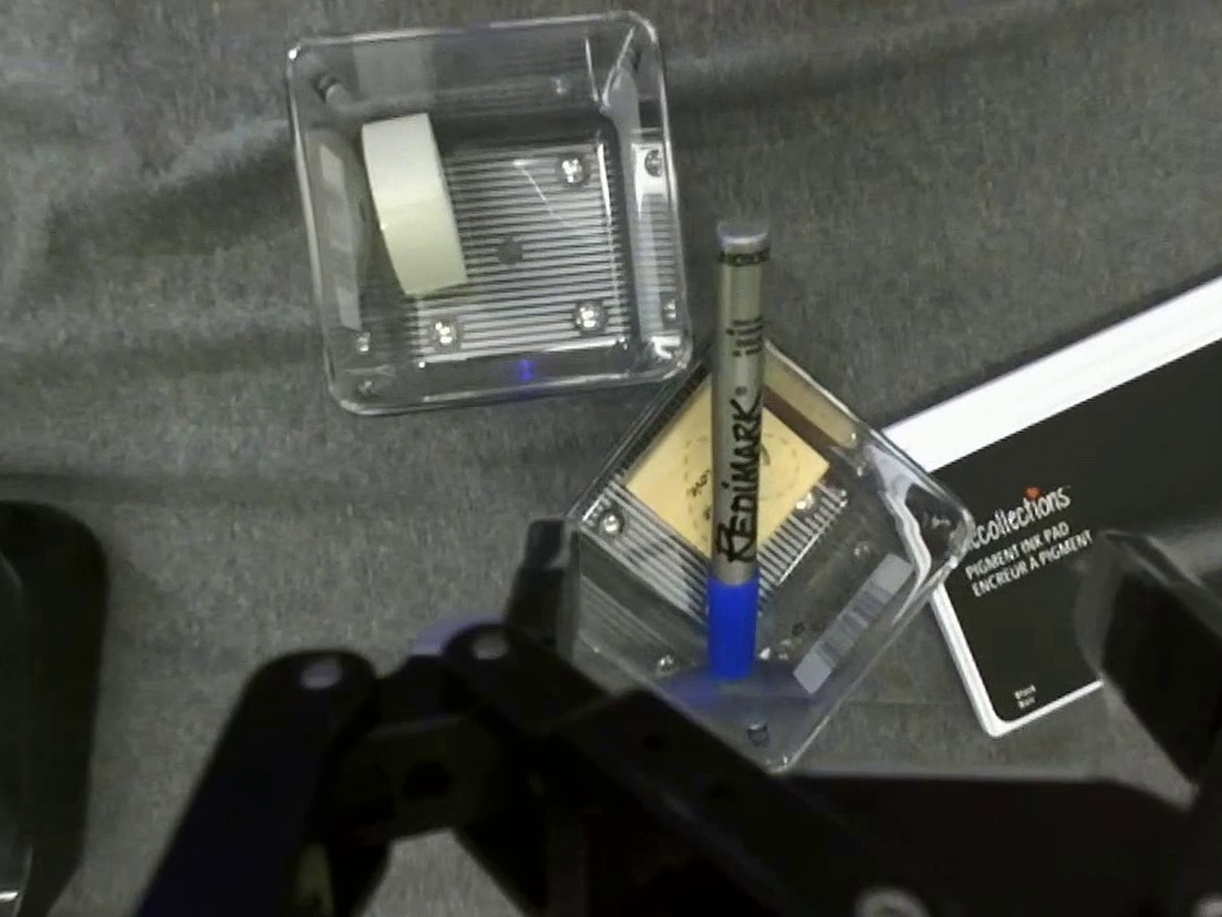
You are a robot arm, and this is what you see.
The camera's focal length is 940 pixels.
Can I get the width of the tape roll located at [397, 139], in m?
0.021m.
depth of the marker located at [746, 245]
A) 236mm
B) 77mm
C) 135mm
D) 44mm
A) 236mm
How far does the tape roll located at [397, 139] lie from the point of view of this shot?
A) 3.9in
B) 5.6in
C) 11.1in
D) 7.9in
C) 11.1in
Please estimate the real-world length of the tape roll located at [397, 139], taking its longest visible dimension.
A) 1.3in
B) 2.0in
B) 2.0in
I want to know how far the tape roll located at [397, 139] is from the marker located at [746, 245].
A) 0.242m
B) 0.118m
B) 0.118m
